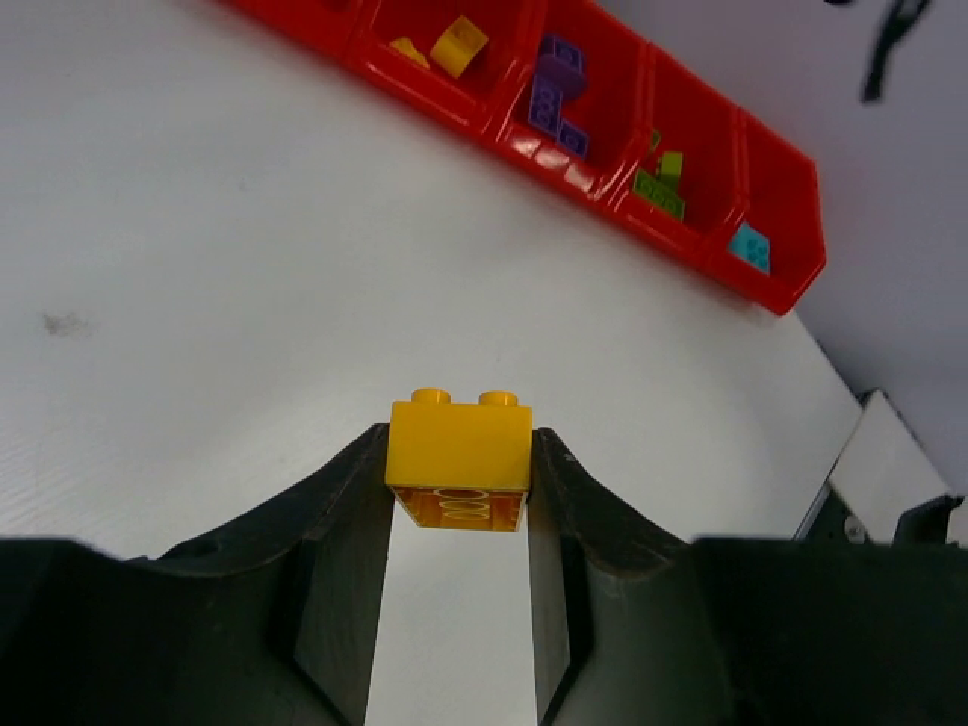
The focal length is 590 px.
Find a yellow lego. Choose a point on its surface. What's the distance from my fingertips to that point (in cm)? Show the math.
Where the fingertips would meet: pixel (456, 439), depth ≈ 14.9 cm
Yellow lego: pixel (462, 41), depth ≈ 50.1 cm
Ahead = object depth − fingertip depth = 50.1 − 14.9 = 35.2 cm
Right of the fingertips ≈ -0.8 cm
Down from the fingertips ≈ -29.9 cm
Straight-line distance = √(ahead² + right² + down²) = √(35.2² + (-0.8)² + (-29.9)²) = 46.2 cm
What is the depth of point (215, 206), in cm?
37.3
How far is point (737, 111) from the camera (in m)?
0.589
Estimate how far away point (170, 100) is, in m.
0.383
